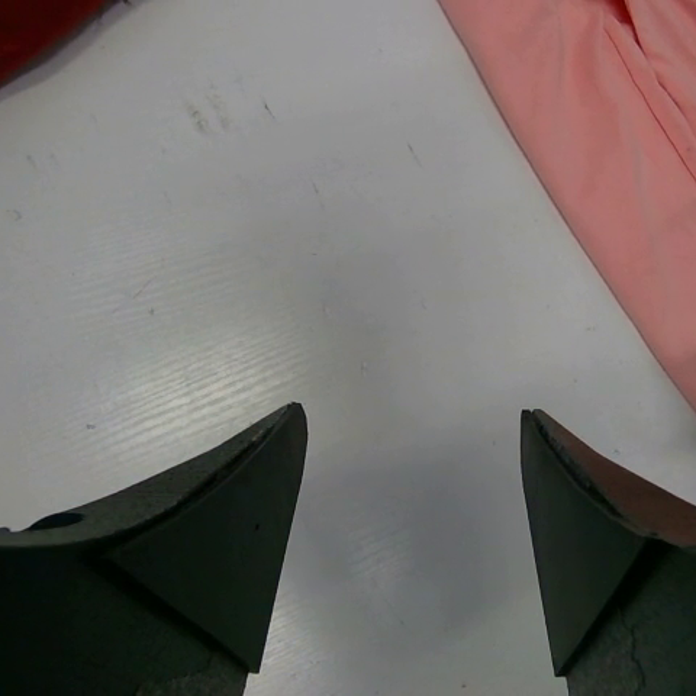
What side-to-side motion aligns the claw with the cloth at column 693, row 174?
17.4 cm right
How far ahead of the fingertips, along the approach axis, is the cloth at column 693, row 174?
24.6 cm
